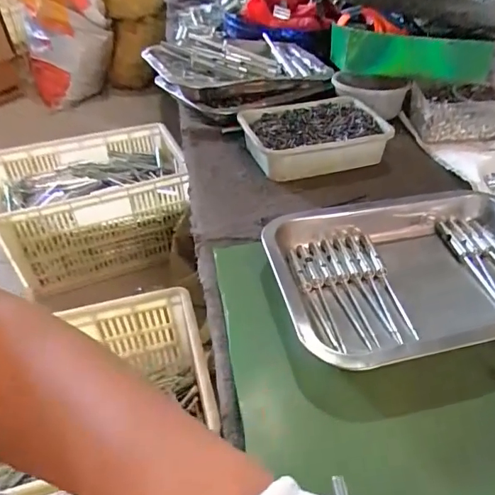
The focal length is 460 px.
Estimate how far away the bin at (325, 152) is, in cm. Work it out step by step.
Endpoints: (246, 148), (392, 127)
Physical size ~ 19.2 cm
Apparent size = sqrt((392 - 246)**2 + (148 - 127)**2) = 148 px
Distance from the camera = focal length * physical size / apparent size = 460 * 19.2 / 148 = 59.7 cm
